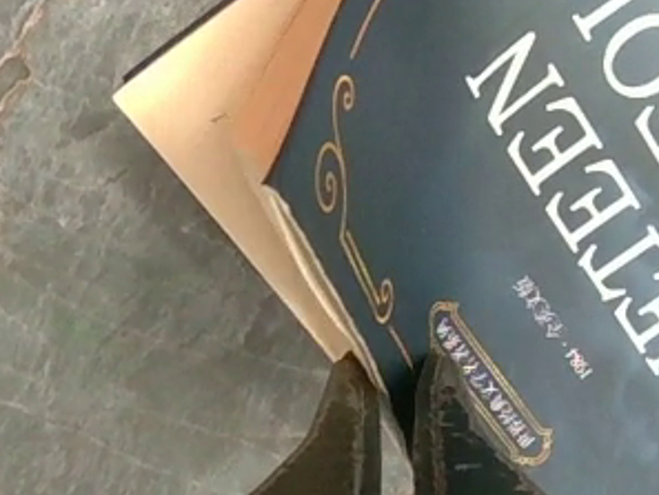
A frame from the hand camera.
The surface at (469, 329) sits 16 centimetres from the camera.
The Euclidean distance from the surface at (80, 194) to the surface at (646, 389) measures 10 centimetres.
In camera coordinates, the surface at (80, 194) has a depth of 17 centimetres.
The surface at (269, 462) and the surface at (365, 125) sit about 7 centimetres from each other.
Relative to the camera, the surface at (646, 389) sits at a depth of 16 centimetres.
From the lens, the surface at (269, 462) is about 18 centimetres away.
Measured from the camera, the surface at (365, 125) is 15 centimetres away.
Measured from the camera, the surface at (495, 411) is 16 centimetres away.
